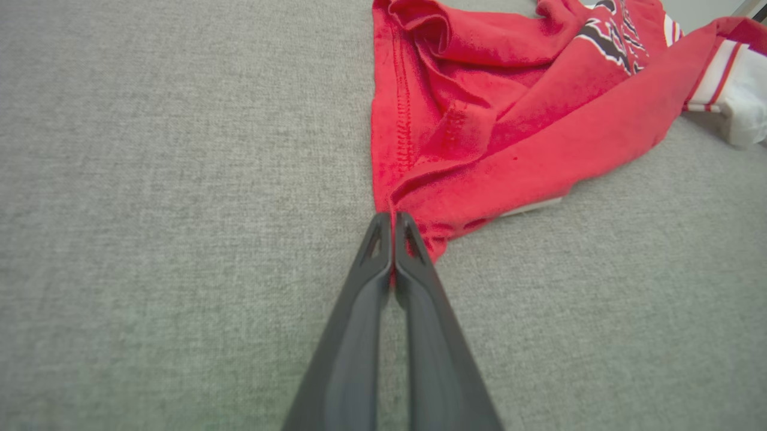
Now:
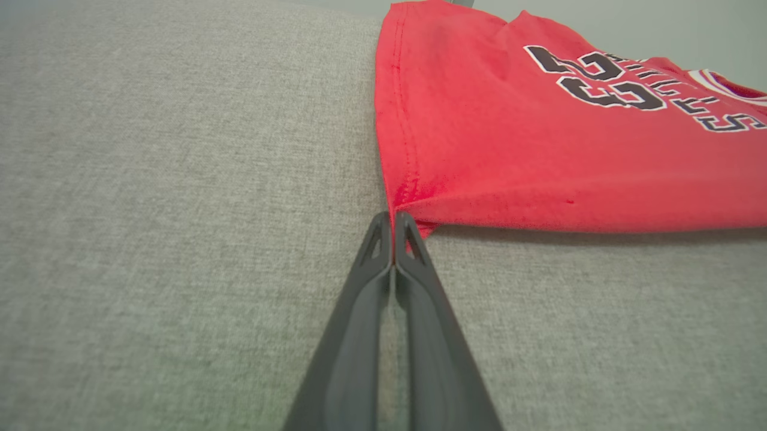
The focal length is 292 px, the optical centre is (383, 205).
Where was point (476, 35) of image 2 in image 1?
out of view
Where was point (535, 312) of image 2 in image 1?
[342, 109]
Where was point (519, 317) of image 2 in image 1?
[328, 111]
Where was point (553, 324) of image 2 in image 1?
[355, 116]
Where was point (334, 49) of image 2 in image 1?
out of view
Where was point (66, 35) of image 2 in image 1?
out of view
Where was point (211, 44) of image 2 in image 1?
out of view
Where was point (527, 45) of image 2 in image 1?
out of view
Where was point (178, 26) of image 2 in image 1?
out of view
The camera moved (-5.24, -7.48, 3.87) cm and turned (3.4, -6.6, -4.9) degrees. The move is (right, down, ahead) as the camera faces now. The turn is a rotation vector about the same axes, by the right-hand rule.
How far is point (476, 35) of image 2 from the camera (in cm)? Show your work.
Match in image 1: out of view, so can't triangulate
Depth by eye ≈ 21.3 cm
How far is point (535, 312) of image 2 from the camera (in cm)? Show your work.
Match in image 1: (342, 109)
Lens distortion: small
Corrected for the turn = (342, 109) rotated by (-3.4, 6.6, 4.9) degrees = (384, 127)
Disparity in y = 127 - 312 = -185 px
Pixels from centre = 127 - 205 = -78 px
Depth = (focal length × move down - pixels from centre × move ahead) / disparity = (292 × (-7.48) - (-78) × 3.87) / (-185) = (-2184.16 - (-301.86)) / (-185) = -1882.3 / (-185) = 10.2 cm
